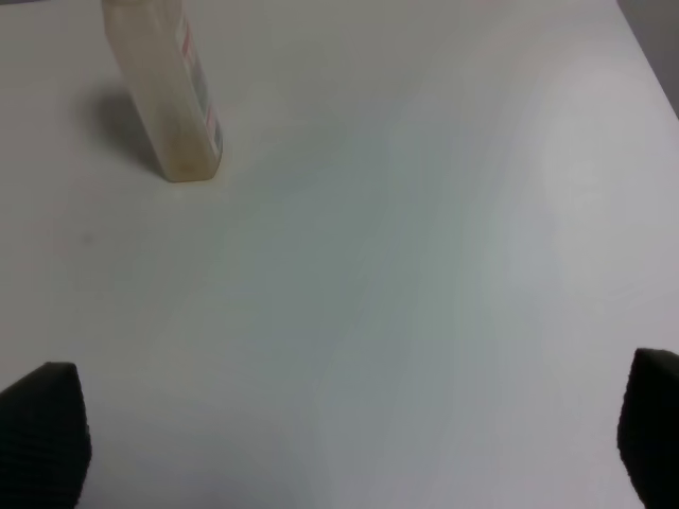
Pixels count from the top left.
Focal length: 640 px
So how far away from us is pixel (45, 159) in this picture? Give it in meters. Roughly is fine. Answer in JSON.
Answer:
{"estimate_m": 0.54}
For this photo, is pixel (446, 235) or pixel (257, 45) closer to the camera? Answer in JSON.
Answer:
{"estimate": "pixel (446, 235)"}
Give the depth of pixel (570, 178) relative to the camera. Give it in meters. Roughly is fine. Answer in JSON.
Answer:
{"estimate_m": 0.50}
Depth reading at pixel (69, 50)? Give it in meters. Roughly is fine. Answer in JSON.
Answer:
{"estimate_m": 0.64}
Is pixel (659, 198) nearer to the point the photo was taken from than pixel (434, 405)? Answer in JSON.
Answer:
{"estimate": false}
From pixel (570, 178), how far is pixel (659, 198)? Give it in meters. Roughly is fine. Answer in JSON.
Answer:
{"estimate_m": 0.07}
